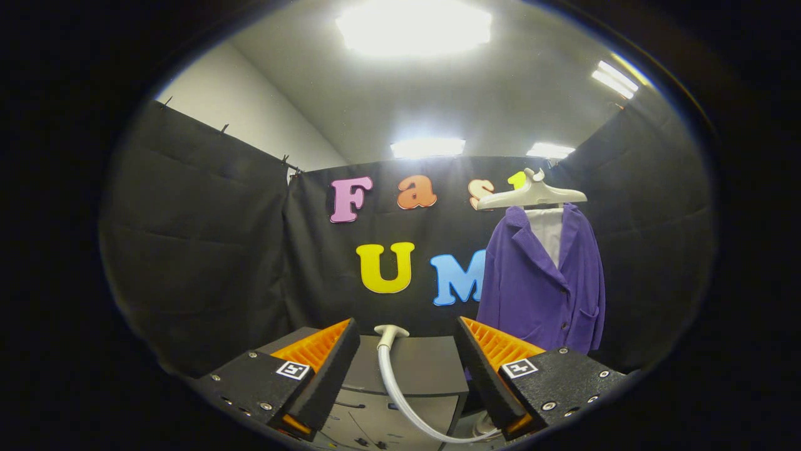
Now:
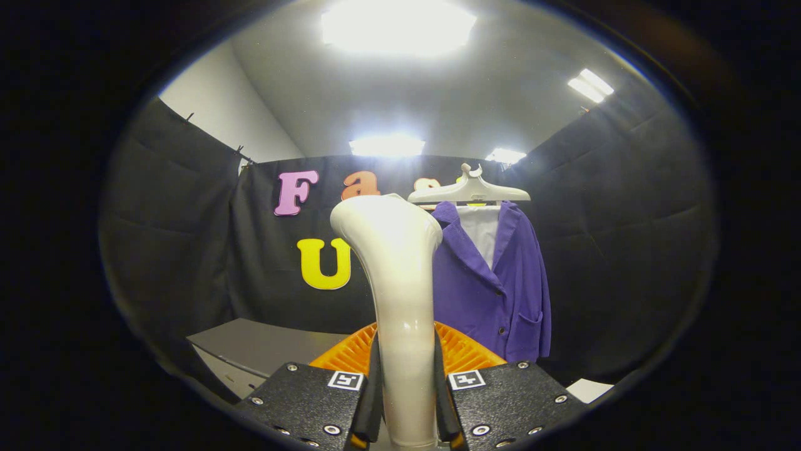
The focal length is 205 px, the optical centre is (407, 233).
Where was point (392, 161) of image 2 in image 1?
[443, 164]
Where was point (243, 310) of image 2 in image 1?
[301, 316]
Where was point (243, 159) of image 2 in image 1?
[290, 168]
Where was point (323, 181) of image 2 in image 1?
[378, 187]
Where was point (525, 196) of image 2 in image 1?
[583, 198]
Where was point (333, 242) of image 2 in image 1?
[392, 246]
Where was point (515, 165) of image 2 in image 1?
[562, 163]
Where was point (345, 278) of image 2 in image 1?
[406, 281]
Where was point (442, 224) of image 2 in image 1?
[513, 229]
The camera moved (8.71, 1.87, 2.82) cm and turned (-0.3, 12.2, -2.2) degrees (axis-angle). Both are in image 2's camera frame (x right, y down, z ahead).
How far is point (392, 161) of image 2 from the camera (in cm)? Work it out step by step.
Match in image 1: (443, 164)
Lens distortion: too large to triangulate
Estimated depth ≈ 128.2 cm
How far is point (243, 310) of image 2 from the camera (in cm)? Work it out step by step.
Match in image 1: (301, 316)
Lens distortion: too large to triangulate
Estimated depth ≈ 76.9 cm
